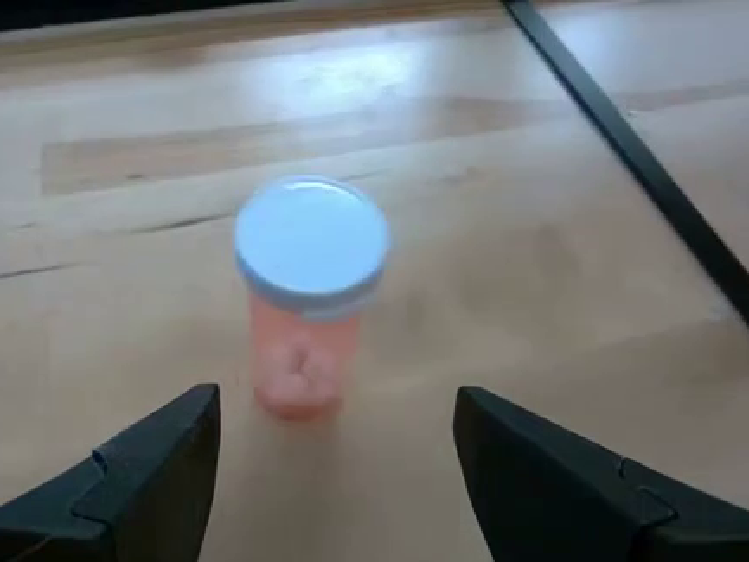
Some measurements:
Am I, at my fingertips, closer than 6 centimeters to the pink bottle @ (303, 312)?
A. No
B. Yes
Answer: B
